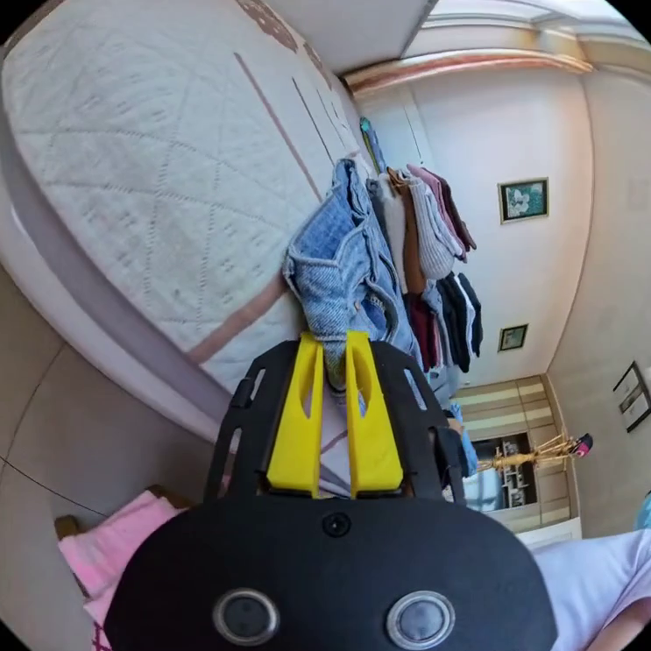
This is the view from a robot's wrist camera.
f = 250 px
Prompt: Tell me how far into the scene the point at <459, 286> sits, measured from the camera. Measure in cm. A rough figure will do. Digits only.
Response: 107

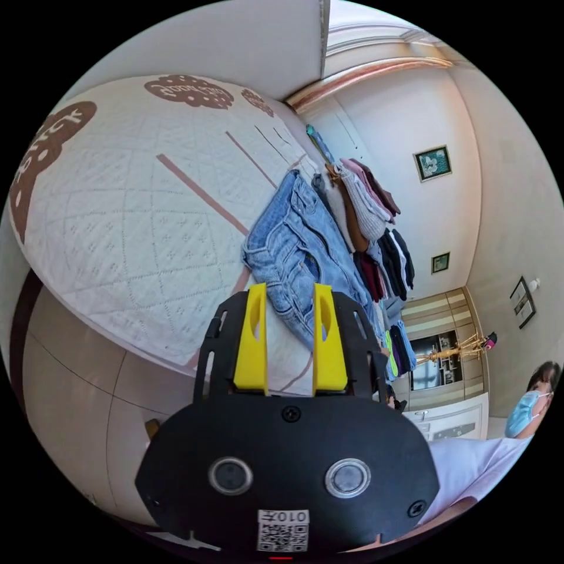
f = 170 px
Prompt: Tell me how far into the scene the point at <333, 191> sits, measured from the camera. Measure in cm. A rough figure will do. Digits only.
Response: 66

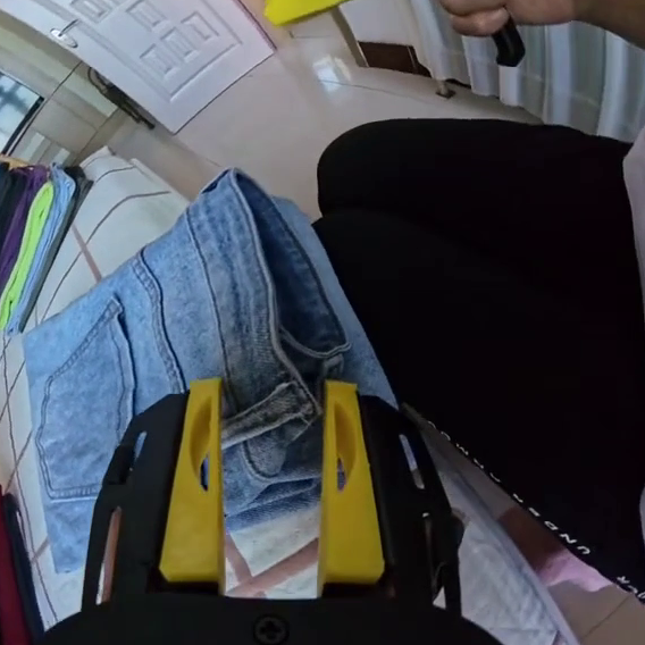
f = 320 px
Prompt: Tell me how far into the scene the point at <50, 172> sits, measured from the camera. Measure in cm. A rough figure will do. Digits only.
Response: 52

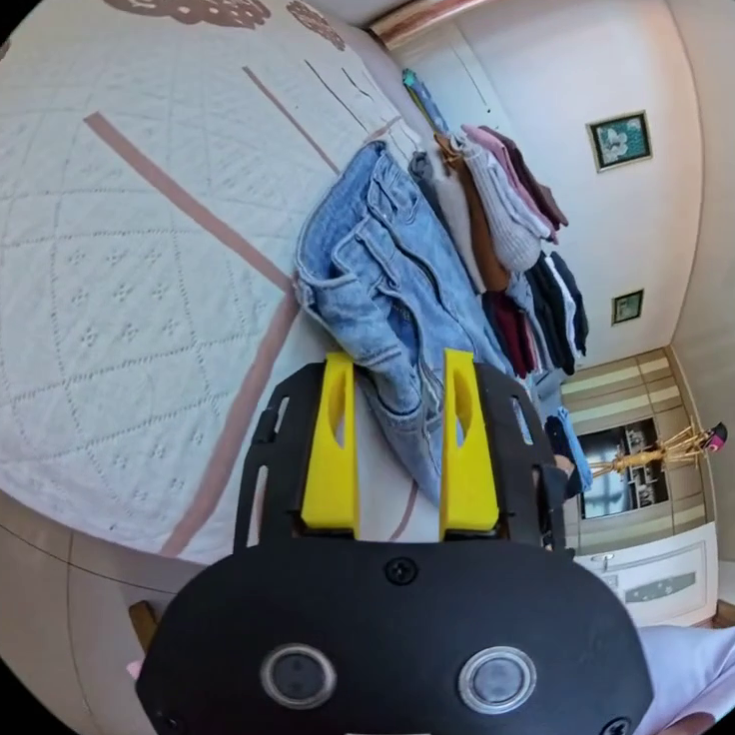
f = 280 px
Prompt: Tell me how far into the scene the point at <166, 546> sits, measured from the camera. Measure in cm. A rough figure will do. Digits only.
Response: 11

